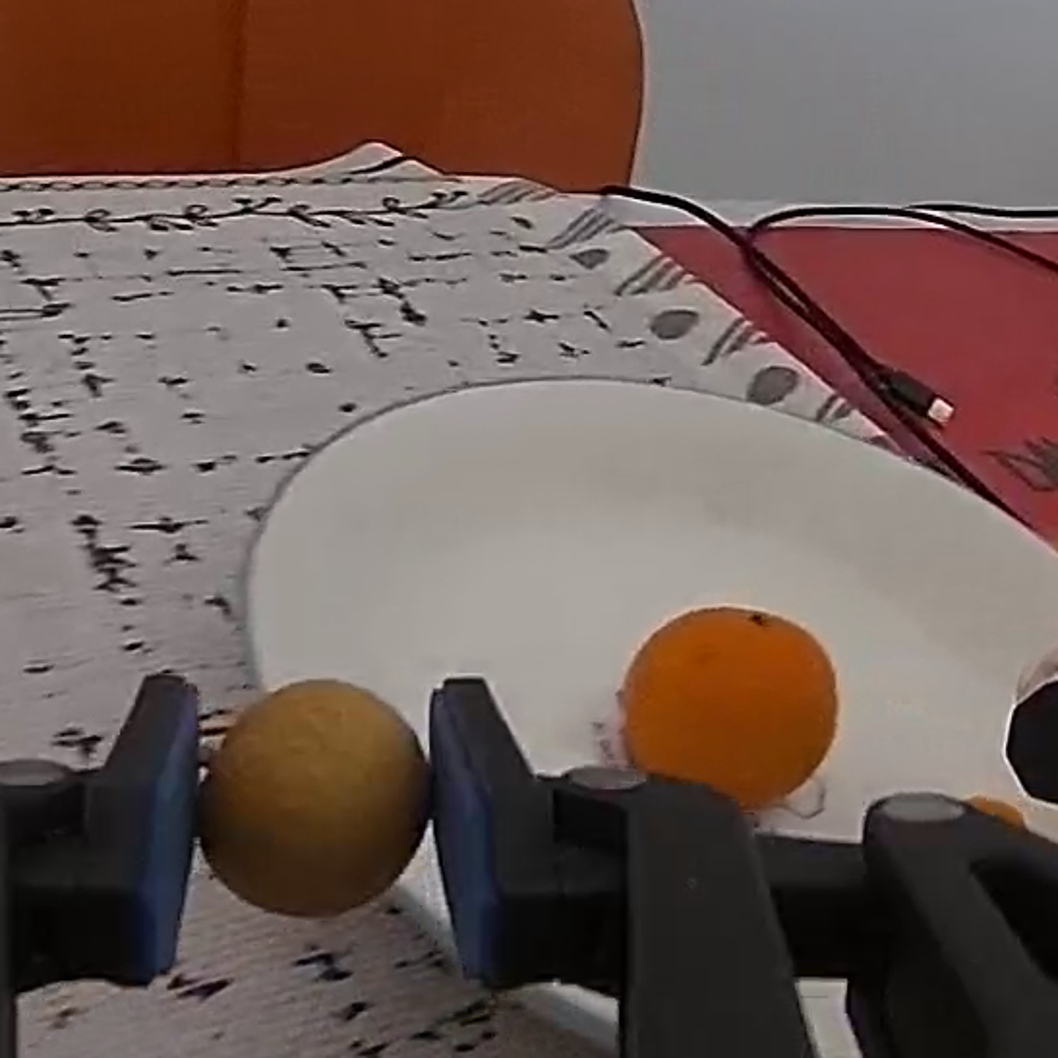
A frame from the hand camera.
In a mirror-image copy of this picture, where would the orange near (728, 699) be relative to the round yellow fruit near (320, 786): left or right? Left
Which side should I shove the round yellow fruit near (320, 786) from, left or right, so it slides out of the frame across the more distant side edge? Left
